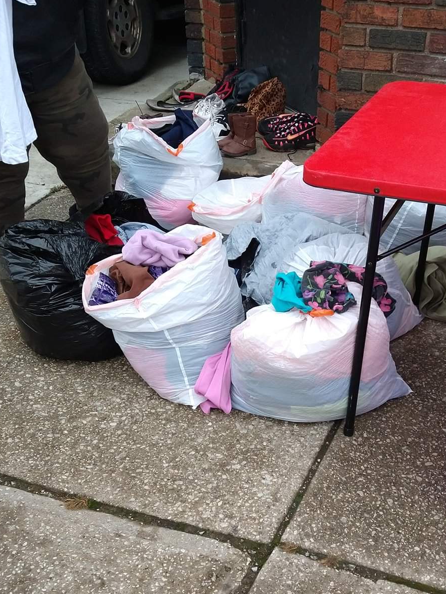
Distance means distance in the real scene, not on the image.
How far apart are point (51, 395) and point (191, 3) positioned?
138 inches

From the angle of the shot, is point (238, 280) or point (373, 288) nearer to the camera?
point (373, 288)

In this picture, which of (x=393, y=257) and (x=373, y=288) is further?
(x=393, y=257)

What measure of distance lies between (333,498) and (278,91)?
10.4 ft

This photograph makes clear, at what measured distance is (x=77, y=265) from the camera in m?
2.73

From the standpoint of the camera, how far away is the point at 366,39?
11.2 ft

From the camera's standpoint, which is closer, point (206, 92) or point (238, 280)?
point (238, 280)

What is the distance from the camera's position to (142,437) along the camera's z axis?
241 cm

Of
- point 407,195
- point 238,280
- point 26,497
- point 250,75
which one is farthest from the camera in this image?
point 250,75

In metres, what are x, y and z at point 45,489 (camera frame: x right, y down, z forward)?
(-0.55, 0.60, 2.22)

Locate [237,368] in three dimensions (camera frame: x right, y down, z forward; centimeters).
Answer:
(5, 24, 240)

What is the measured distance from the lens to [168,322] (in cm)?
242

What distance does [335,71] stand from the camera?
12.4 feet

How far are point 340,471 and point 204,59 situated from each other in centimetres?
383

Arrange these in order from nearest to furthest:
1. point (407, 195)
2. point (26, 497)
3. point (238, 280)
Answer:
point (407, 195) < point (26, 497) < point (238, 280)

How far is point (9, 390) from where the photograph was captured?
106 inches

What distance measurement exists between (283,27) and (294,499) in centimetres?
333

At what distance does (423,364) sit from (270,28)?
284 cm

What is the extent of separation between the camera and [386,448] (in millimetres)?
2276

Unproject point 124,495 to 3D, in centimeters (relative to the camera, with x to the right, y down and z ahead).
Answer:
(-30, 61, 217)

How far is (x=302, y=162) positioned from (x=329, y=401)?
6.75ft

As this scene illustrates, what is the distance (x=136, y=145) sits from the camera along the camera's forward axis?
349 centimetres

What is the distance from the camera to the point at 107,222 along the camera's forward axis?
319cm
